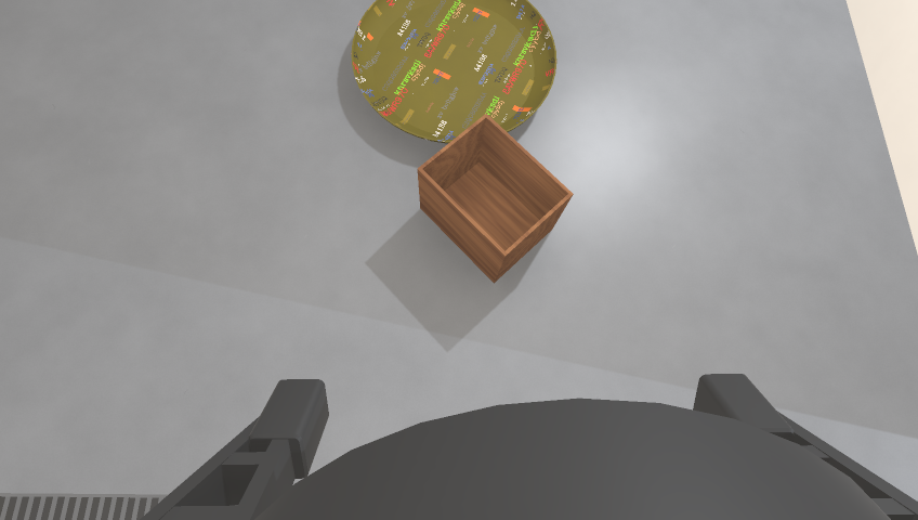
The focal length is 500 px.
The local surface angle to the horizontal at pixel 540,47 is 43°.
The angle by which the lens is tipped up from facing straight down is 18°.
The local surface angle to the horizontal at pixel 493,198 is 0°.
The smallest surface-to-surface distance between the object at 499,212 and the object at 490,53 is 4 mm.
